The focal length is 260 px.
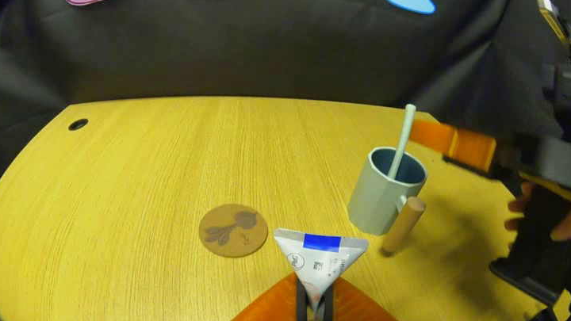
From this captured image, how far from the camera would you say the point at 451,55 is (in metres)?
0.59

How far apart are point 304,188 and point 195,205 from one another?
0.498 ft

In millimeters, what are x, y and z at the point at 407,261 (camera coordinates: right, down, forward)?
(147, 141, 263)

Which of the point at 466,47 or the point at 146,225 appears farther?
the point at 466,47

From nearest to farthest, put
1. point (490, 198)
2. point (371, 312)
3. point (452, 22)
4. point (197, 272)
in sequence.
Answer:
point (371, 312) → point (197, 272) → point (490, 198) → point (452, 22)

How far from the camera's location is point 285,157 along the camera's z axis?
1.359 feet

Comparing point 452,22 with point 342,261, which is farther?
point 452,22

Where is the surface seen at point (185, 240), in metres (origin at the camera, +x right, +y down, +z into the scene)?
(-0.115, 0.099, 0.257)

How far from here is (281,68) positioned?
573 mm

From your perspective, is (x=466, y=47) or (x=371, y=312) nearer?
(x=371, y=312)

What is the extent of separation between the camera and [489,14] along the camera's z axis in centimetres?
48.1

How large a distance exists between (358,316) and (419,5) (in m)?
0.74

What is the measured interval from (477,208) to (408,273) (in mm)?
231

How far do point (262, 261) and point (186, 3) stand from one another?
0.56 m

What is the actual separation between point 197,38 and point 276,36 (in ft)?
0.58

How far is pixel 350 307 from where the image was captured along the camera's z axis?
3.79 inches

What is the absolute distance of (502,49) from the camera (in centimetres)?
51.4

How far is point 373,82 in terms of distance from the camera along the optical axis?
2.078 ft

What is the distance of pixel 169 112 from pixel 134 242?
34.9cm

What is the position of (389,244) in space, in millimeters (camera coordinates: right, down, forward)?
(108, 100, 237)

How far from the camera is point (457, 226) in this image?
1.033 ft

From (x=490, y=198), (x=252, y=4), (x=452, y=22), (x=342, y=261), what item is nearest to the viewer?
(x=342, y=261)

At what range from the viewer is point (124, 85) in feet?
1.67
